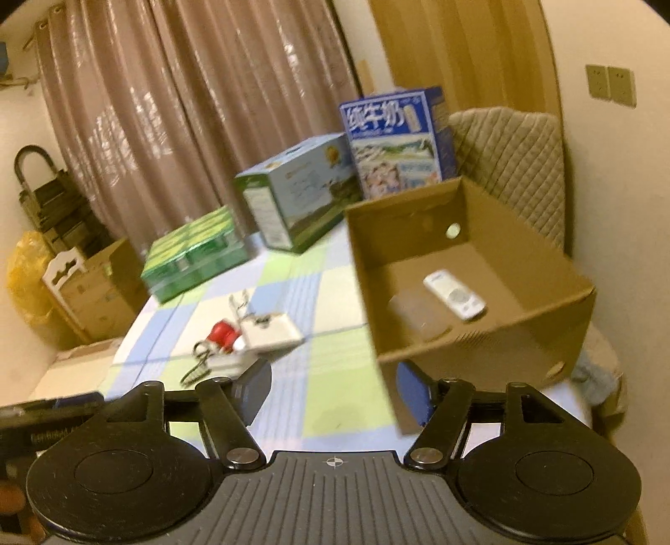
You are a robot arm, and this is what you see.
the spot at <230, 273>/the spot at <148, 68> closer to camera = the spot at <230, 273>
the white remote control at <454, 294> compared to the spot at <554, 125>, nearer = the white remote control at <454, 294>
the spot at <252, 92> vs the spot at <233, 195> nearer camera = the spot at <252, 92>
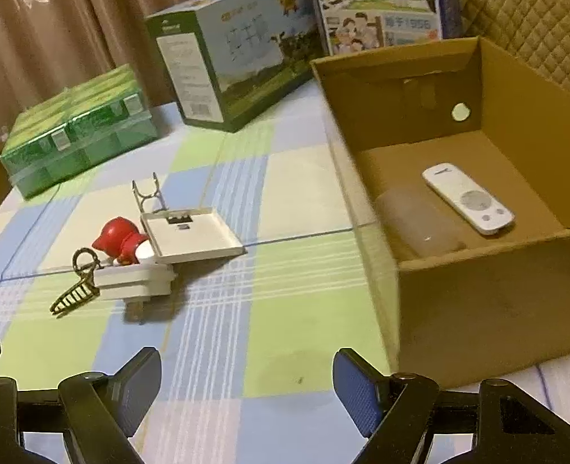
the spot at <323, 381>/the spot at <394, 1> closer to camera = the spot at <323, 381>
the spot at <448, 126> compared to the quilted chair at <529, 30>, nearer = the spot at <448, 126>
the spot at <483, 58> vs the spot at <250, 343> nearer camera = the spot at <250, 343>
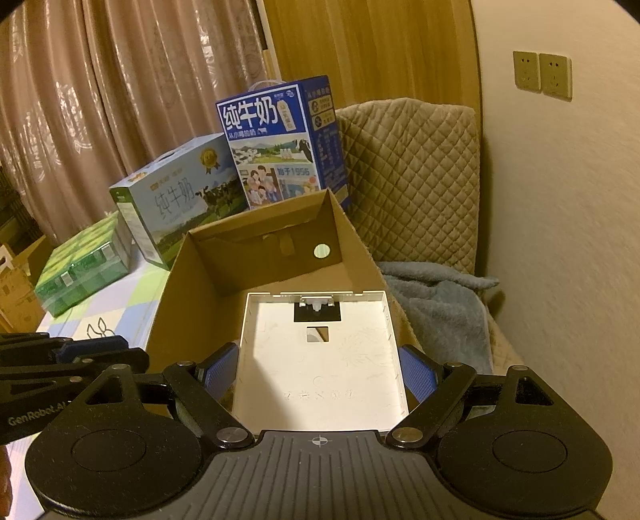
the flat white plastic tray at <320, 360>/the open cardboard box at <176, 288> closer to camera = the flat white plastic tray
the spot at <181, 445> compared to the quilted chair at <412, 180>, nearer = the spot at <181, 445>
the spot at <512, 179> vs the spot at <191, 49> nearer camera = the spot at <512, 179>
